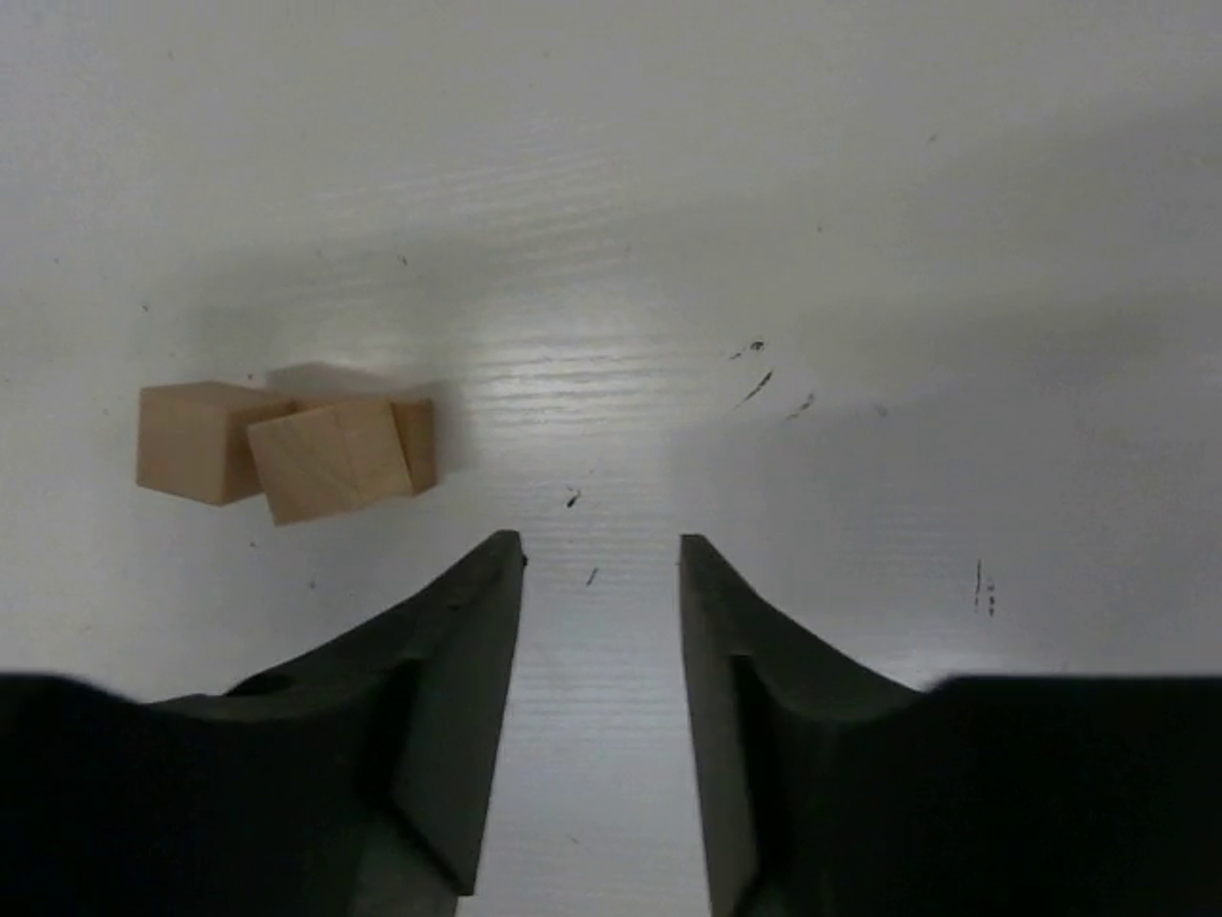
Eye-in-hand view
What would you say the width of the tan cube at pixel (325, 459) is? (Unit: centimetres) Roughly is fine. I'd say 4 cm.
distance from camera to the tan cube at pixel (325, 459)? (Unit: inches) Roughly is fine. Maybe 8 in.
